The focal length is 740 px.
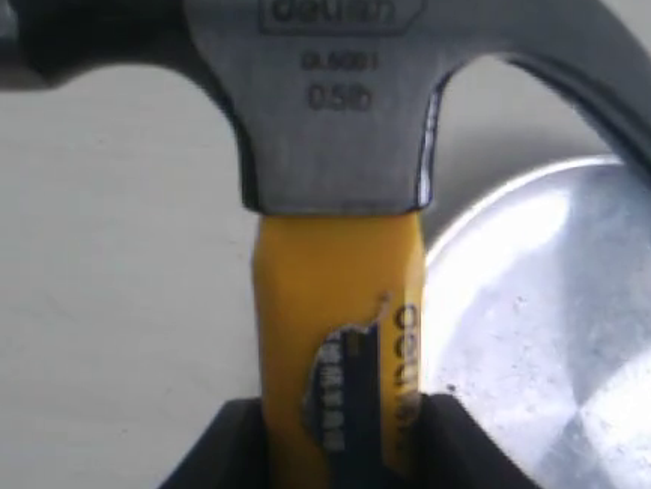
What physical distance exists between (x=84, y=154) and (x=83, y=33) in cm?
16.3

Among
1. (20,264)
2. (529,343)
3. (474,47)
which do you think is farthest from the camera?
(529,343)

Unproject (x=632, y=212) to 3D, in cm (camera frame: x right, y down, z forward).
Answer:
(12.1, -1.2, 29.4)

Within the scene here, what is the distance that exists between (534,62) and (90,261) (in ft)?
0.596

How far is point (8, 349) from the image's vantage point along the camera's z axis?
230mm

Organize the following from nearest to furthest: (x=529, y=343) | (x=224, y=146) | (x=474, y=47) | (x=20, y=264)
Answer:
1. (x=474, y=47)
2. (x=20, y=264)
3. (x=224, y=146)
4. (x=529, y=343)

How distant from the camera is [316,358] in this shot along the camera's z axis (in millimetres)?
94

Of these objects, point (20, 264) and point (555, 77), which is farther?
point (20, 264)

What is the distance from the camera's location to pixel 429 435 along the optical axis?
101mm

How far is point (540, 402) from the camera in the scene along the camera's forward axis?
0.964 ft

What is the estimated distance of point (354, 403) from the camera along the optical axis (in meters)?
0.096

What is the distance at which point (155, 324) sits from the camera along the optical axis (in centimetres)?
24.4

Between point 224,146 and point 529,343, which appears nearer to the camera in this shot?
point 224,146

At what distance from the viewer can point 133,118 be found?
24.1cm

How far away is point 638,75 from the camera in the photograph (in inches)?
3.55

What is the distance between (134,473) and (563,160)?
18.9 cm

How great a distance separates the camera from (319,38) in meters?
0.081

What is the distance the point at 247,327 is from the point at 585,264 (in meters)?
0.138

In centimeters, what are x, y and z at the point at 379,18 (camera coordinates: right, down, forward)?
(0.6, -2.5, 8.1)

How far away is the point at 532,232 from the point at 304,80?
21.6cm

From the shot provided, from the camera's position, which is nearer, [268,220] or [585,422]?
[268,220]

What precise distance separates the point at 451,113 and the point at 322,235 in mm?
202

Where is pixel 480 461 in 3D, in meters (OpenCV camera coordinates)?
(0.019, 0.027, 0.092)
